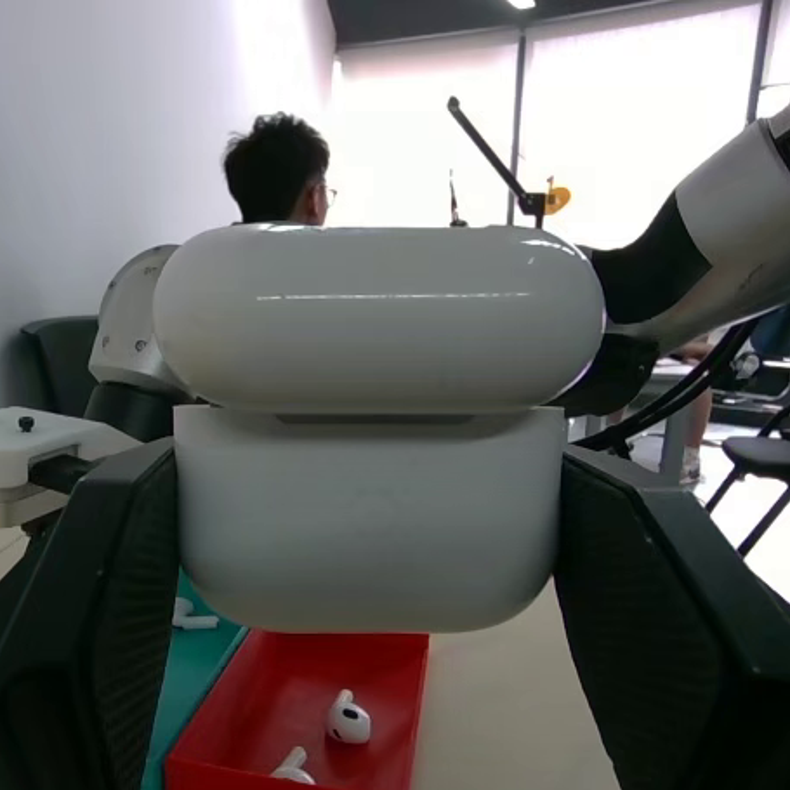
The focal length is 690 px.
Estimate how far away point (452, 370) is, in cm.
7.7
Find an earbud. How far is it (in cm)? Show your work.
Pixel: (346, 724)
Endpoints: (348, 691), (348, 743)
Apparent span = 743 − 691 = 52 px
Physical span ≈ 2.1 cm
Depth = focal length × physical span ÷ apparent span = 690 × 2.1 ÷ 52 = 27.9 cm
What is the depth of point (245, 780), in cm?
22.5
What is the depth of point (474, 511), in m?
0.085
